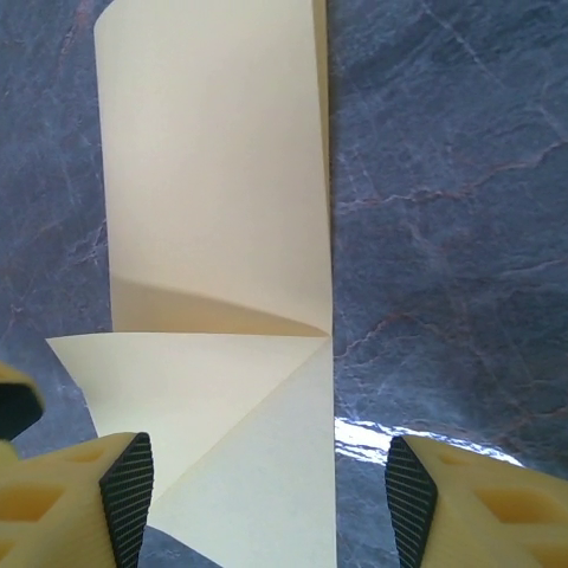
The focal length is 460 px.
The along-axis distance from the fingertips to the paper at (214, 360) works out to 6 centimeters.
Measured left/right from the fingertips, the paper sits 2 centimeters to the left.
